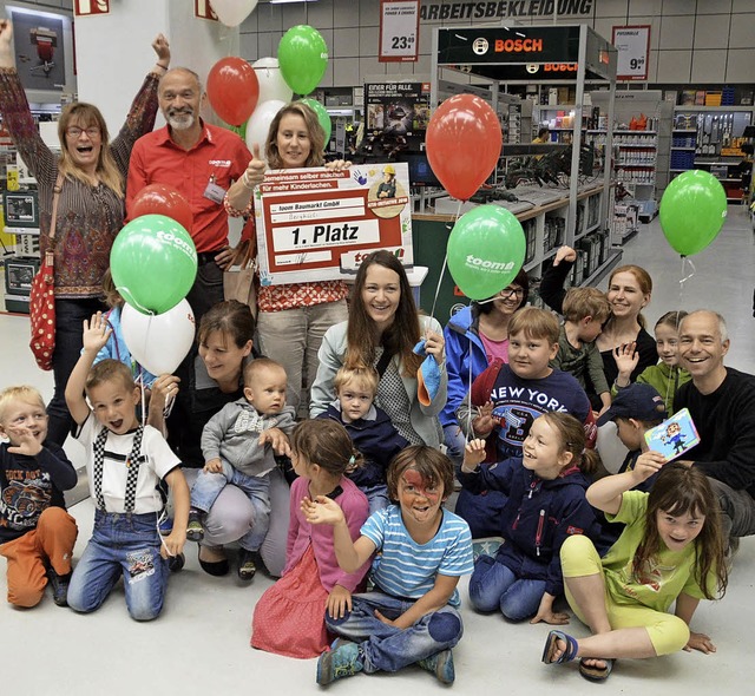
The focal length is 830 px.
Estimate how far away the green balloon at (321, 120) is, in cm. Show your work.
Edge pixels: (305, 98), (329, 140)
Actual size ≈ 26.1 cm
Size in pixels = √((329 − 305)² + (140 − 98)²) = 48 px
Distance from the camera = focal length × actual size ÷ size in pixels = 830 × 26.1 ÷ 48 = 451.3 cm
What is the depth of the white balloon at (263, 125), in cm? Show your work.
Edge pixels: (274, 99), (251, 152)
Actual size ≈ 28.1 cm
Size in pixels = √((274 − 251)² + (152 − 99)²) = 58 px
Distance from the camera = focal length × actual size ÷ size in pixels = 830 × 28.1 ÷ 58 = 402.1 cm
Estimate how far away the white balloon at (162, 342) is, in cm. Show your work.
Edge pixels: (125, 303), (172, 373)
Actual size ≈ 29.6 cm
Size in pixels = √((172 − 125)² + (373 − 303)²) = 84 px
Distance from the camera = focal length × actual size ÷ size in pixels = 830 × 29.6 ÷ 84 = 292.5 cm
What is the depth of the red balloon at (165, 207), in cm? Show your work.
Edge pixels: (127, 207), (192, 220)
Actual size ≈ 24.2 cm
Size in pixels = √((192 − 127)² + (220 − 207)²) = 66 px
Distance from the camera = focal length × actual size ÷ size in pixels = 830 × 24.2 ÷ 66 = 304.3 cm
